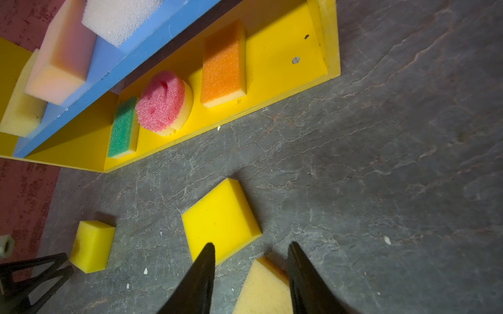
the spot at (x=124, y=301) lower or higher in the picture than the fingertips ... lower
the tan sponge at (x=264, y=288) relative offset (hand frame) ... 0.017 m right, 0.097 m down and 0.034 m forward
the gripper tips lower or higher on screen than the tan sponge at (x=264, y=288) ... higher
